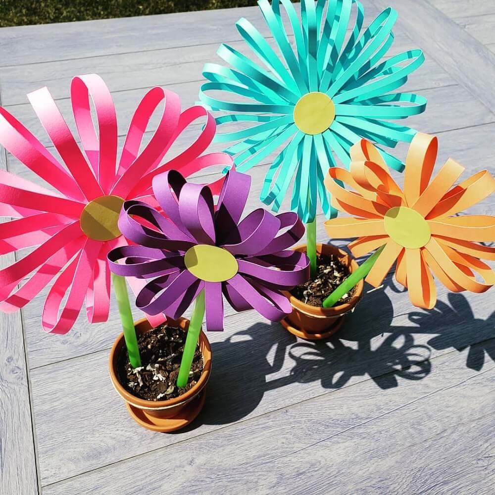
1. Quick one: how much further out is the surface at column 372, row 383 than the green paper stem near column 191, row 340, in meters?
0.12
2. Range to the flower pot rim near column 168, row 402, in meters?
0.71
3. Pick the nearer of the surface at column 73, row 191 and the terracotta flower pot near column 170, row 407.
surface at column 73, row 191
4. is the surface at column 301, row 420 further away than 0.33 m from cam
yes
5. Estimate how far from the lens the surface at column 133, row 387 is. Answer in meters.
0.74
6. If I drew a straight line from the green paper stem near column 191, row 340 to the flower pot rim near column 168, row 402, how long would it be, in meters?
0.06
